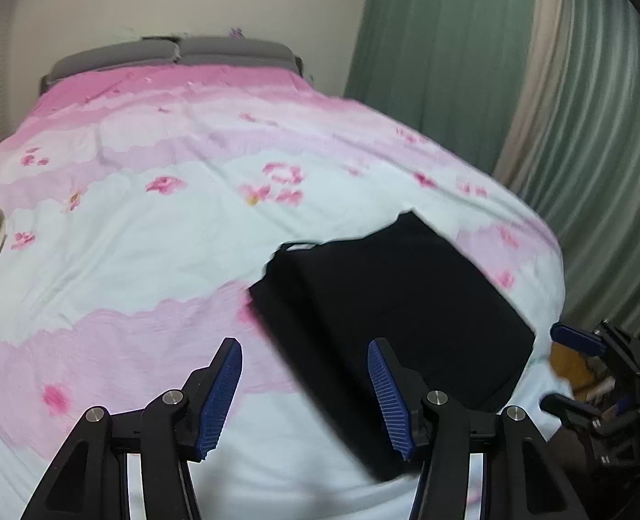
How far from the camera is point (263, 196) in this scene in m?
0.400

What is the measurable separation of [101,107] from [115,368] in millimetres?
1063

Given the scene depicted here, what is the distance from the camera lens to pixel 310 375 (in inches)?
8.89

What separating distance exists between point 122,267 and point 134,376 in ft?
0.426

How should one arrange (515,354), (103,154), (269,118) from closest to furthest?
(515,354) < (103,154) < (269,118)

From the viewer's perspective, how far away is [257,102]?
829mm

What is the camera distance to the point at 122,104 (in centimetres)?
71.6

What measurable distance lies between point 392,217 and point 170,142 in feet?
1.461

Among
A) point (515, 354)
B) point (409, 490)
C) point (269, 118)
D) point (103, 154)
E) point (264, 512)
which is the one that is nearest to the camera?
point (264, 512)

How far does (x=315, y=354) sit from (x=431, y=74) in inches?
84.24

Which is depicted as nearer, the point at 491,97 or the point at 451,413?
the point at 451,413

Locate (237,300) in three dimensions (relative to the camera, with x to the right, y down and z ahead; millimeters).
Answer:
(-83, 41, 273)

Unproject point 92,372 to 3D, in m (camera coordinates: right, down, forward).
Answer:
(-0.191, 0.093, 0.166)

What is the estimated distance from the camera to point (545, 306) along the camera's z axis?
0.425 metres

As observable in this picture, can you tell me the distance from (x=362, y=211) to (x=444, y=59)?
74.74 inches

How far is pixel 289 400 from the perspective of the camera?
21.0cm

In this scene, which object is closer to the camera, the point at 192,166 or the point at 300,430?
the point at 300,430

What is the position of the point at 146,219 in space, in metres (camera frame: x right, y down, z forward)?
(-0.218, -0.053, 0.305)

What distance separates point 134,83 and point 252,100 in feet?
2.275

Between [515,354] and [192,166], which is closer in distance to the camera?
[515,354]

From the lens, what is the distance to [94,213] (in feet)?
0.968

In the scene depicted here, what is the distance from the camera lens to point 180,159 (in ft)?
1.390

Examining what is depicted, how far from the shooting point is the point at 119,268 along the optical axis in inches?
9.84
